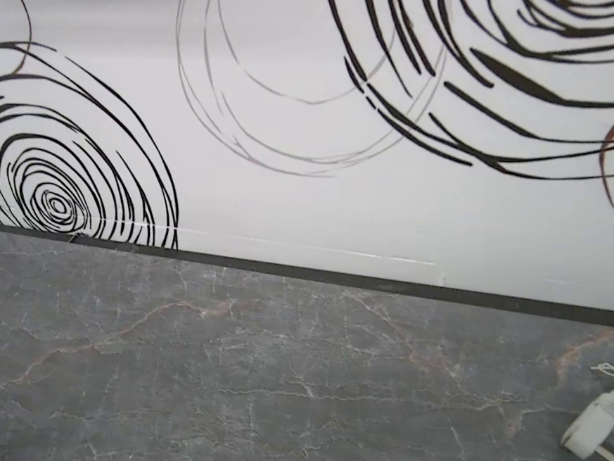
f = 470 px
(1) For the surface at [273, 400] and the surface at [424, 253], whose distance to the camera is larger?
Solution: The surface at [424, 253]
(2) How far does the camera sit from the surface at [595, 341]? [metres]
Solution: 0.401 m
(3) The surface at [418, 147] is how far from the camera? [metres]
Solution: 0.406 m
(4) If you measured straight from the surface at [41, 288] to the surface at [424, 253] with a ruler, what would you get? [metres]
Solution: 0.365 m
(5) Tell me the distance from the camera to the surface at [323, 141]. [metres]
Solution: 0.414 m
